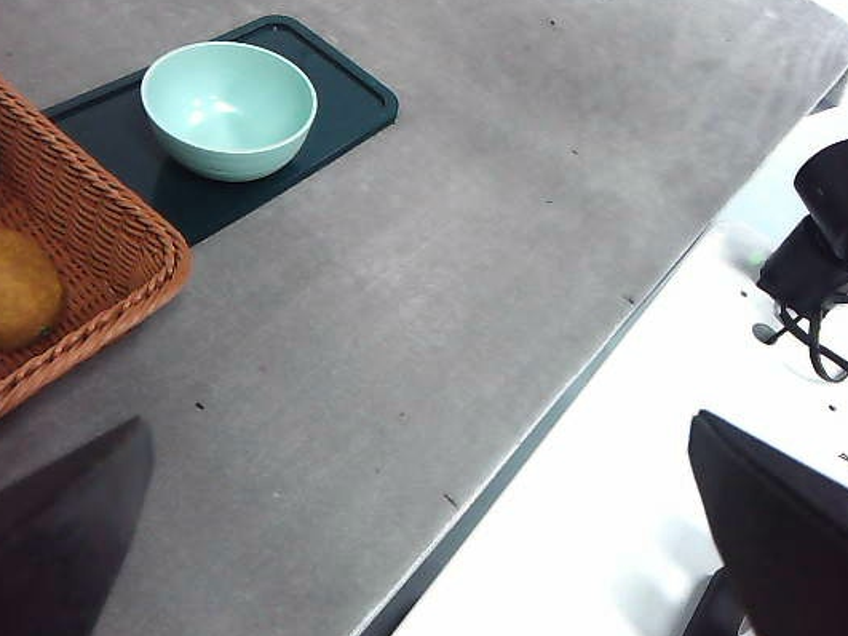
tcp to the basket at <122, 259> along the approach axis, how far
0.310 metres
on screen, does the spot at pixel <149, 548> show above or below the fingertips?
Below
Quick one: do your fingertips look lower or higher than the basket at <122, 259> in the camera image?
Lower
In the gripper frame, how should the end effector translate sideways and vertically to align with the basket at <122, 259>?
Left by 0.185 metres, down by 0.084 metres
